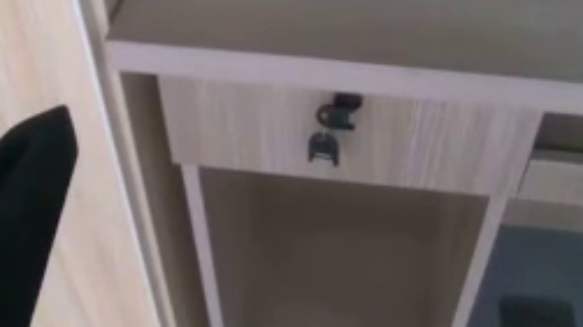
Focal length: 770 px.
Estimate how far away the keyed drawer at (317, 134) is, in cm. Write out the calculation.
Physical span: about 27.4 cm
Endpoints: (169, 121), (527, 153)
Span in pixels = sqrt((527 - 169)^2 + (153 - 121)^2) = 359 px
Depth = focal length * physical span / span in pixels = 770 * 27.4 / 359 = 58.8 cm
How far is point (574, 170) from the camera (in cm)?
58.9
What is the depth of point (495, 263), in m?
1.16
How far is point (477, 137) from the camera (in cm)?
56.9
